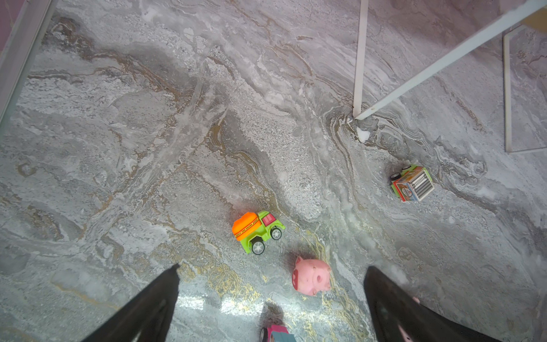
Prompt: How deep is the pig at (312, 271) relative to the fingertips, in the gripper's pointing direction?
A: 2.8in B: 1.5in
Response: A: 2.8in

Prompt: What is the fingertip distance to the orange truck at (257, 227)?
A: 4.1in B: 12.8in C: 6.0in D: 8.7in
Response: A: 4.1in

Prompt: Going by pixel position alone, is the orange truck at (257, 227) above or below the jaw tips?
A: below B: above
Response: B: above

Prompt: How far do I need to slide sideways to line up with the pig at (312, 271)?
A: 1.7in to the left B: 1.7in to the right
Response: B: 1.7in to the right

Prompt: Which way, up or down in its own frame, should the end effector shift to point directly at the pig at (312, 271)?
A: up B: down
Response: B: down

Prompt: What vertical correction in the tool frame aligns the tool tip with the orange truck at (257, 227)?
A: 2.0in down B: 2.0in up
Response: A: 2.0in down

